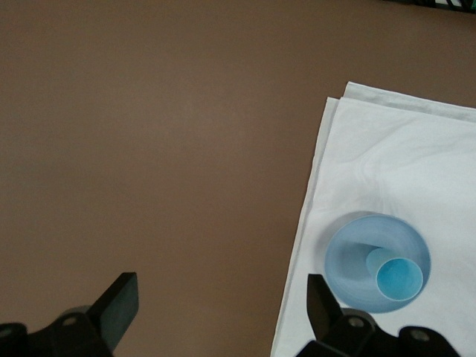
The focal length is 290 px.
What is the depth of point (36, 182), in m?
0.648
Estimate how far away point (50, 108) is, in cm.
62.8
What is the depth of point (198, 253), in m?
0.617
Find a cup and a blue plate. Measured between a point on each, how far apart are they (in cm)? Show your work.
Cup: pixel (397, 275), depth ≈ 51.4 cm
Blue plate: pixel (351, 282), depth ≈ 57.4 cm
Offset in the image plane ≈ 6.9 cm
Depth offset = 57.4 - 51.4 = 6.0 cm
Distance = sqrt(offset in the image plane^2 + depth offset^2) = sqrt(6.9^2 + 6.0^2) = 9.1 cm
